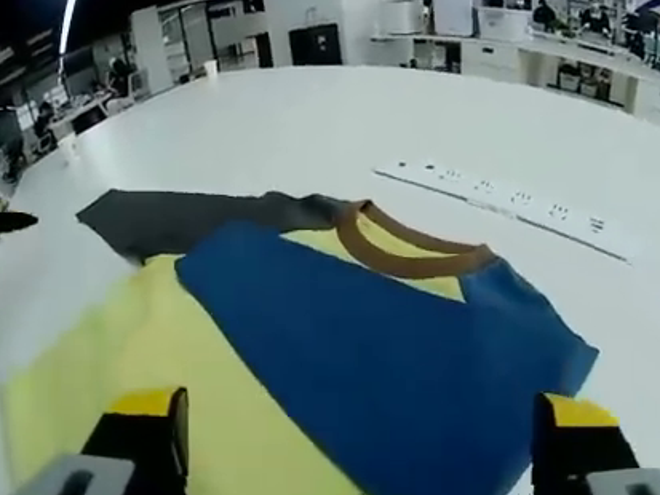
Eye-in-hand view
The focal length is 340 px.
Okay, the spot at (171, 61) versus the white power strip at (499, 205): which one's closer to the camera?
=> Checking the spot at (171, 61) against the white power strip at (499, 205), the one with less depth is the white power strip at (499, 205).
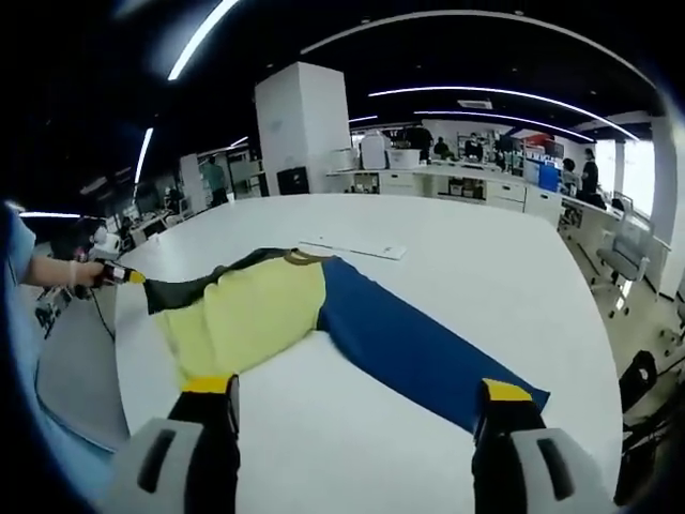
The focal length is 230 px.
Okay, the blue sleeve at (417, 346) versus the dark sleeve at (193, 289): which one's closer to the camera?
=> Checking the blue sleeve at (417, 346) against the dark sleeve at (193, 289), the one with less depth is the blue sleeve.
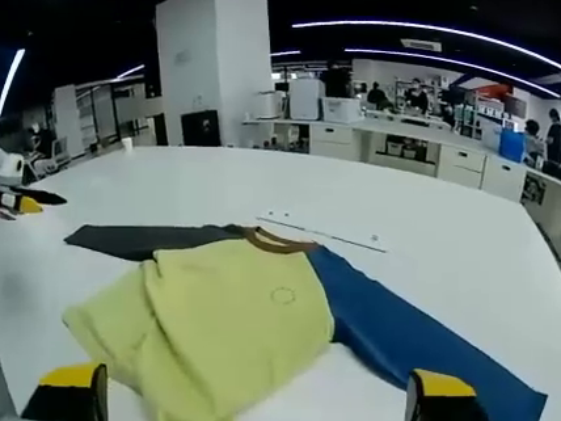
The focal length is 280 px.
Okay, the blue sleeve at (408, 346) versus the spot at (188, 60): which one's closer to the camera?
=> Checking the blue sleeve at (408, 346) against the spot at (188, 60), the one with less depth is the blue sleeve at (408, 346).
